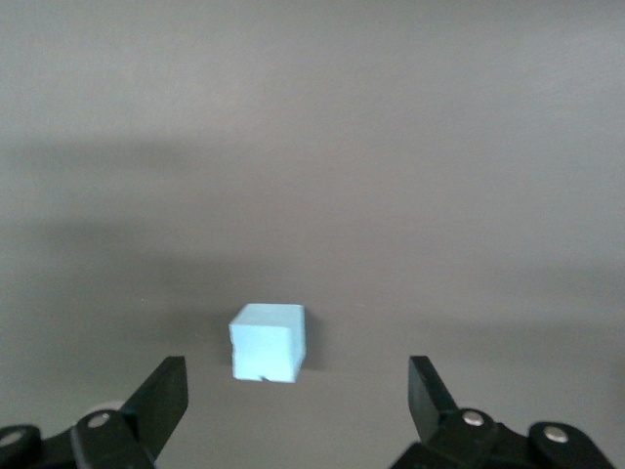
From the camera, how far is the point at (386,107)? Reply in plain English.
Roughly 37.2 centimeters from the viewpoint.
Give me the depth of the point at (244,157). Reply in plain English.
The point at (244,157) sits about 39.7 centimeters away.
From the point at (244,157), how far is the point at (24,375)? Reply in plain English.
That's roughly 40.5 centimeters.
